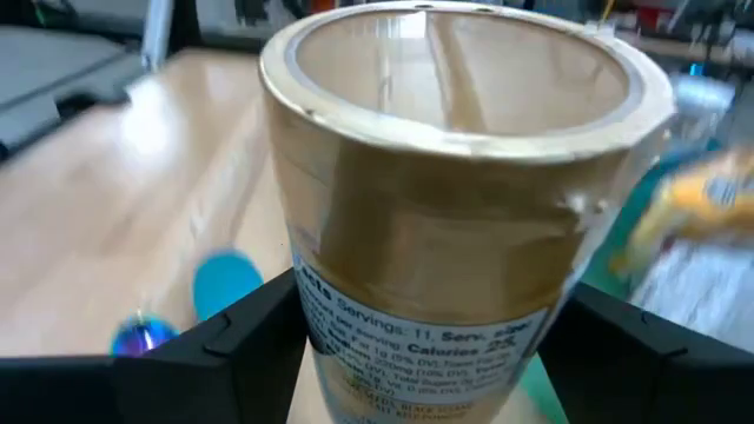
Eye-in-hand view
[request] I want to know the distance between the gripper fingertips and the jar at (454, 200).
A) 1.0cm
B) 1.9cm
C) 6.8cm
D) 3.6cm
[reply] C)
